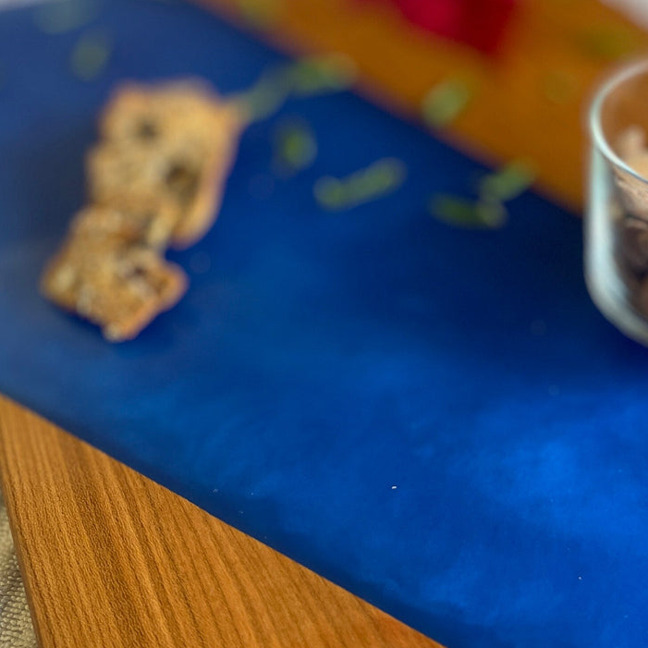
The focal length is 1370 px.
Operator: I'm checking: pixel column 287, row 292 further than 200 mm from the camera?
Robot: Yes.
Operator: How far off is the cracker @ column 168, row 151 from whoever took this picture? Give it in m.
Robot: About 0.43 m.
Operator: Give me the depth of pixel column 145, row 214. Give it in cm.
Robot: About 41 cm.
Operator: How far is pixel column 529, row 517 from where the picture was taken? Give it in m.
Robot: About 0.34 m.
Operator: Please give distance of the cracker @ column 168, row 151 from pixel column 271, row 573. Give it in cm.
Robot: About 16 cm.
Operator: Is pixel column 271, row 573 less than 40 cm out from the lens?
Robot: Yes.
